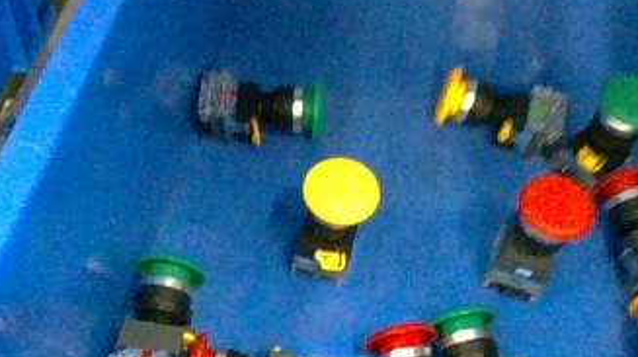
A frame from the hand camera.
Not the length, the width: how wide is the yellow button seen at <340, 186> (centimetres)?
I'd put it at 3.9 centimetres.
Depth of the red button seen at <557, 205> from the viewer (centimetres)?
It's roughly 39.6 centimetres from the lens.
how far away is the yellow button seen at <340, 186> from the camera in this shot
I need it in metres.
Around 0.402 metres.
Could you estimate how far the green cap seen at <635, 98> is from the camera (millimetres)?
The depth is 439 millimetres.
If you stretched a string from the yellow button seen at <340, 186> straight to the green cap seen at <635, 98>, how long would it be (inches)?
7.1 inches
